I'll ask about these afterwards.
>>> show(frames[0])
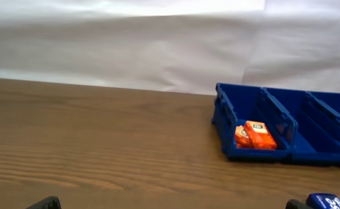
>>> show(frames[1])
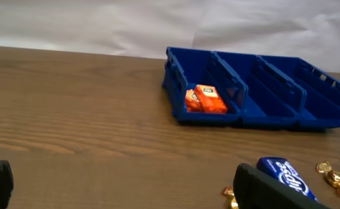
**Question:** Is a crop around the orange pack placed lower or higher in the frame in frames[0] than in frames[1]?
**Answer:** Lower.

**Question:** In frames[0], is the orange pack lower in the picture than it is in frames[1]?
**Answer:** Yes.

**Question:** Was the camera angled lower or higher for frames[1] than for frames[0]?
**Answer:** Lower.

